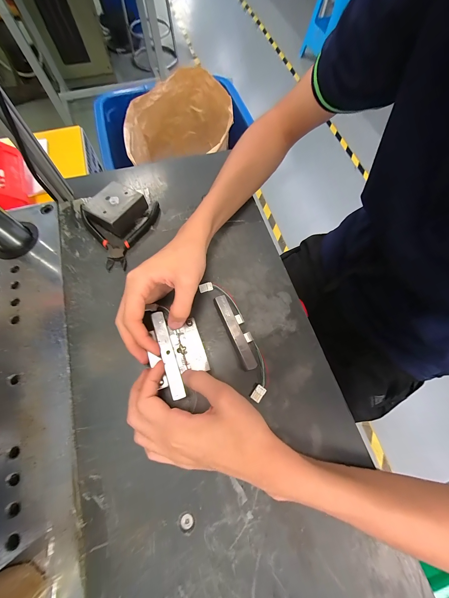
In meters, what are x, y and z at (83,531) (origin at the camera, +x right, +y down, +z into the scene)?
(-0.133, 0.220, 0.219)

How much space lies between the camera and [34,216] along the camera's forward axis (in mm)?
347

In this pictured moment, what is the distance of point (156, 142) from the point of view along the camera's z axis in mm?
836

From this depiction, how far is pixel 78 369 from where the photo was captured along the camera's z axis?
0.882ft

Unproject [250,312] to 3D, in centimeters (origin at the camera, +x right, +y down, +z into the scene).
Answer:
(3.5, 1.8, 30.5)

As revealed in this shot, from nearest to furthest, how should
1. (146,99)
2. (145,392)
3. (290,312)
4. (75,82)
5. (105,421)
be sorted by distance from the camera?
(145,392)
(105,421)
(290,312)
(146,99)
(75,82)

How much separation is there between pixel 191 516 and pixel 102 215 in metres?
0.363

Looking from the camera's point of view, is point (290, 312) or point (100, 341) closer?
point (100, 341)

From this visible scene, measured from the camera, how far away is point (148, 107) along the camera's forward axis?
70.7cm

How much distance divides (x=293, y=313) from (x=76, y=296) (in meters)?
0.285

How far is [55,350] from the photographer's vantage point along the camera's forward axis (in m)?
0.277

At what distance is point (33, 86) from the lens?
1758 millimetres

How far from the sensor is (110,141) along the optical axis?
2.823 feet

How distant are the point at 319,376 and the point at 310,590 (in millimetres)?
189

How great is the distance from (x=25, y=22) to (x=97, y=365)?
2.235m

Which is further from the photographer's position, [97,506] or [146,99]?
[146,99]

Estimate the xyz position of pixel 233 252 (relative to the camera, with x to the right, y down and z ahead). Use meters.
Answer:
(0.013, -0.068, 0.339)

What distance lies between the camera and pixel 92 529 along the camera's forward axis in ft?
0.719

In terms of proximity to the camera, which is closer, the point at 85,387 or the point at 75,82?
the point at 85,387

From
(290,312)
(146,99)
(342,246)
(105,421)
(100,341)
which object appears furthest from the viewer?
(146,99)

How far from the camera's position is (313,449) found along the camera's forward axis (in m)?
0.252

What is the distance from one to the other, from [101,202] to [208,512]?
0.391 meters

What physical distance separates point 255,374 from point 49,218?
376mm
